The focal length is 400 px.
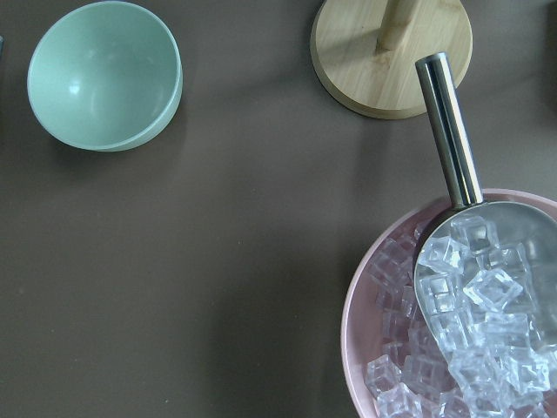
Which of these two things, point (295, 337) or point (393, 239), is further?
point (295, 337)

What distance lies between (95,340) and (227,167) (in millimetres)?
199

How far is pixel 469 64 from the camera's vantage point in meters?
0.38

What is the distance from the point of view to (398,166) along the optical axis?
1.214ft

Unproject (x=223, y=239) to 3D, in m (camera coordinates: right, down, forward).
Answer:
(-0.052, 0.029, 0.372)

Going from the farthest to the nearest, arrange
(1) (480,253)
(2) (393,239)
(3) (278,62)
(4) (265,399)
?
(3) (278,62)
(4) (265,399)
(2) (393,239)
(1) (480,253)

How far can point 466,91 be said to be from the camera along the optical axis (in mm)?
376

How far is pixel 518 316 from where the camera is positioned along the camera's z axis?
25.3cm

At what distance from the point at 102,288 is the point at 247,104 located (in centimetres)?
22.1

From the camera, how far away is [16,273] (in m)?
0.38

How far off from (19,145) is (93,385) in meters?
0.24

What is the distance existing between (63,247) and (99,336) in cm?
9.1

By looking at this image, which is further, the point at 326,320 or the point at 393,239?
the point at 326,320

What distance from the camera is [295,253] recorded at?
0.37 meters

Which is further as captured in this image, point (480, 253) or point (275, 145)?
point (275, 145)

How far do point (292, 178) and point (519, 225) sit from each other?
188mm

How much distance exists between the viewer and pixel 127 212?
1.253ft

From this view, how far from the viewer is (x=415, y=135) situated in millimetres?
373

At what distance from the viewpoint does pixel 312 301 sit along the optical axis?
0.36m

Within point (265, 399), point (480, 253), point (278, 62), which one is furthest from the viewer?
point (278, 62)

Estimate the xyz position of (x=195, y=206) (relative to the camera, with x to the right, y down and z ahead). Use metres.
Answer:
(-0.079, -0.001, 0.378)

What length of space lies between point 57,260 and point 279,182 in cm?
22.2

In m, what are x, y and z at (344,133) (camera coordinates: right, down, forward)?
(0.061, -0.070, 0.378)
